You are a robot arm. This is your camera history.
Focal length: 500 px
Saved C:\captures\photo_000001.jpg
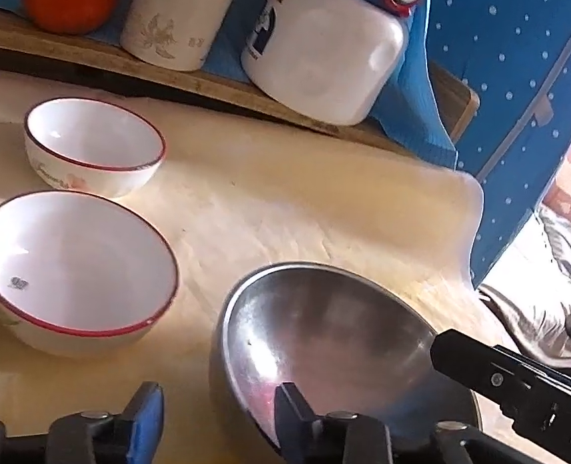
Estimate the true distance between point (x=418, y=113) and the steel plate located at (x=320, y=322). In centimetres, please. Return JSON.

{"result_cm": 25.4}

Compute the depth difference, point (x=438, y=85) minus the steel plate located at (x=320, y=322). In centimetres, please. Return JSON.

{"result_cm": 24.3}

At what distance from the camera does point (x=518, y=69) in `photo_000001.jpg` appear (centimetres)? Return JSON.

{"result_cm": 49.9}

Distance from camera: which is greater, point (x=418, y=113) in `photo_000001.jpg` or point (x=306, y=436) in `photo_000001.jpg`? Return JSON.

{"result": "point (x=418, y=113) in `photo_000001.jpg`"}

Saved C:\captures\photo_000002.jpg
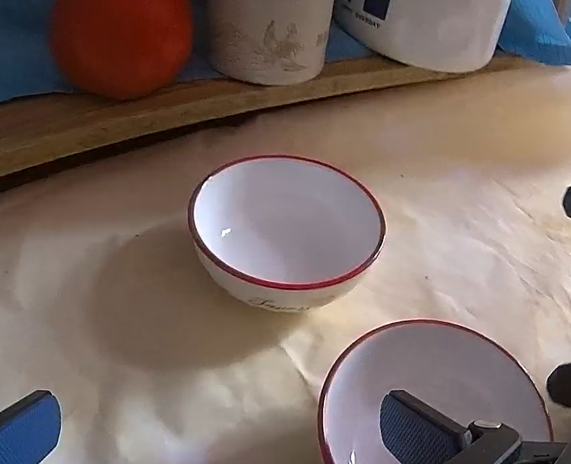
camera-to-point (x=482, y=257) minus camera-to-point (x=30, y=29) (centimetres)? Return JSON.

{"result_cm": 4.3}

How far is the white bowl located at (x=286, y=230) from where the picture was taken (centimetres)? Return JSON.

{"result_cm": 25.8}

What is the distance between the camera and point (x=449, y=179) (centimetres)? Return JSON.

{"result_cm": 32.4}

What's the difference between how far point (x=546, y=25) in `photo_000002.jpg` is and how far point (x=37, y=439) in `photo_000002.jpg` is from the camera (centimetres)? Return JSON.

{"result_cm": 21.4}

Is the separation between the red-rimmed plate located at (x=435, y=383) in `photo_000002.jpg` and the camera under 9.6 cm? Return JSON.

{"result": false}

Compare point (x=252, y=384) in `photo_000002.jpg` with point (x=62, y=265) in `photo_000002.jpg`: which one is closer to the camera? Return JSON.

{"result": "point (x=252, y=384) in `photo_000002.jpg`"}

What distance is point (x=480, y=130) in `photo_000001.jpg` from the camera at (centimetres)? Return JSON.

{"result_cm": 54.2}

